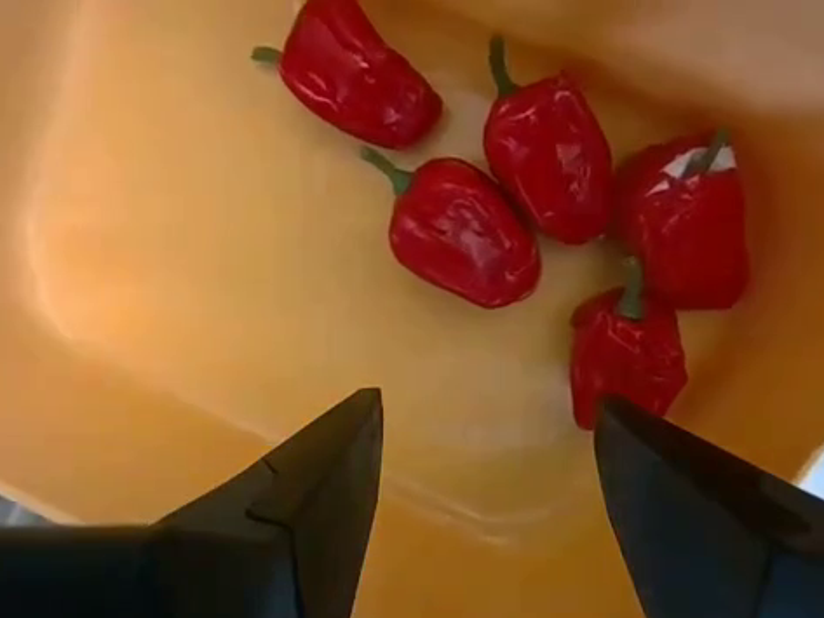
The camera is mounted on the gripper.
Question: Determine the axial distance between the fingertips and the yellow basket at [143, 261]. Measure in cm. Leave out the unit.
Answer: 6.2

Question: If the end effector should aim straight at the yellow basket at [143, 261], what in-plane move is needed, in cm?
Answer: 9.6 left, then 1.3 up

